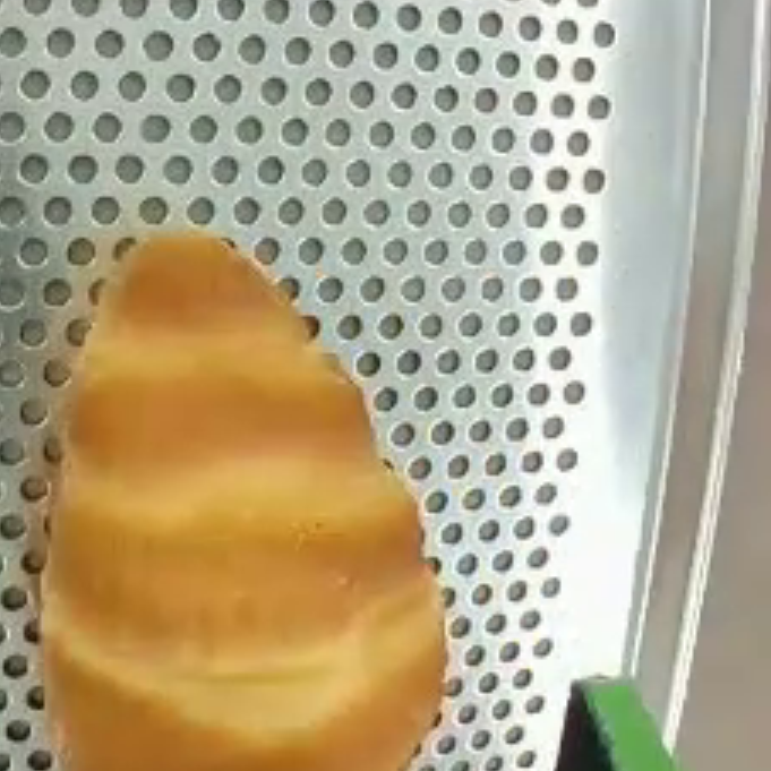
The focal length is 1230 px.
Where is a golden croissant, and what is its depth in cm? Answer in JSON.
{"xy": [242, 596], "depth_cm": 17.8}
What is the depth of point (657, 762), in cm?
11.4
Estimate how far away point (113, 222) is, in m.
0.205
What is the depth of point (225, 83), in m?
0.206
